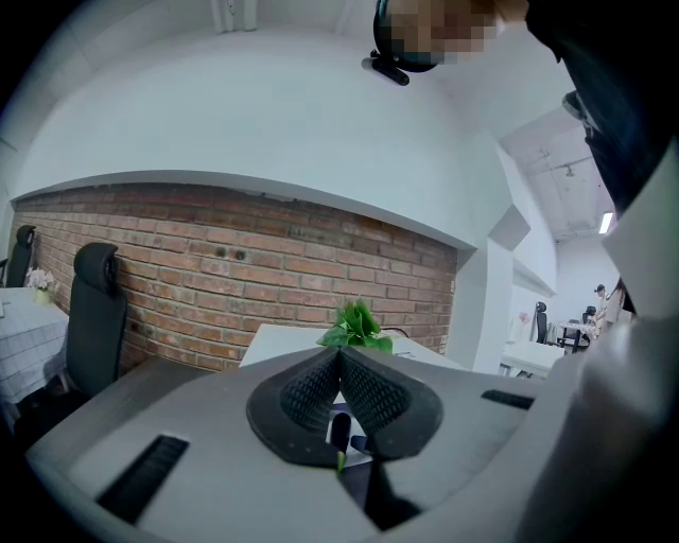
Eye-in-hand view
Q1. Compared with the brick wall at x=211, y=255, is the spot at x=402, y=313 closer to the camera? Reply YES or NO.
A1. NO

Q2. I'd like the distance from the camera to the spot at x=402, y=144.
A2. 55.7 cm

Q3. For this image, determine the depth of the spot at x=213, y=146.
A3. 35.0 cm

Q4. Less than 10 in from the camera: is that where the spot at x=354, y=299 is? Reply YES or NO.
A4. NO

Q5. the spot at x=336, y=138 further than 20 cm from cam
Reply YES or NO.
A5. YES

